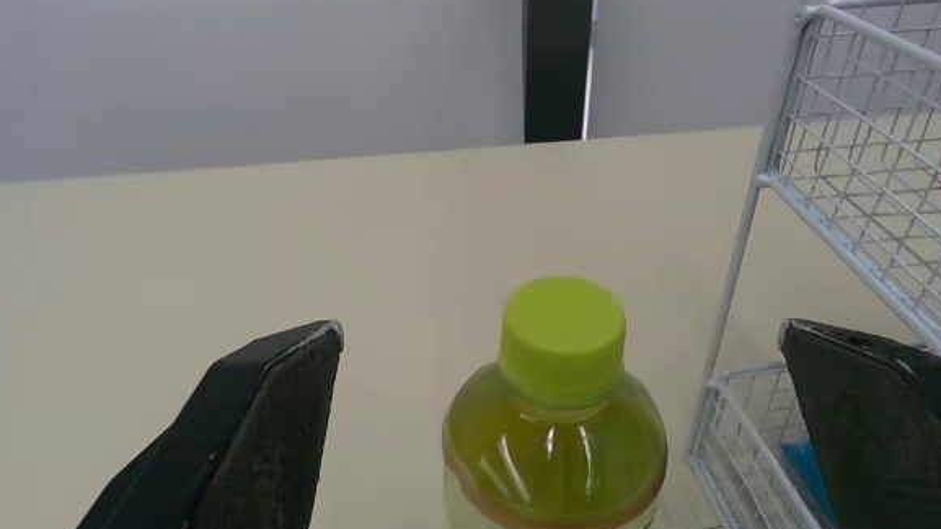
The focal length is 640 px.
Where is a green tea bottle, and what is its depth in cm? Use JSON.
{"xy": [555, 495], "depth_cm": 15.9}
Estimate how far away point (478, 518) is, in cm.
17.1
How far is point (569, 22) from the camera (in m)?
0.675
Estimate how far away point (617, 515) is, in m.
0.161
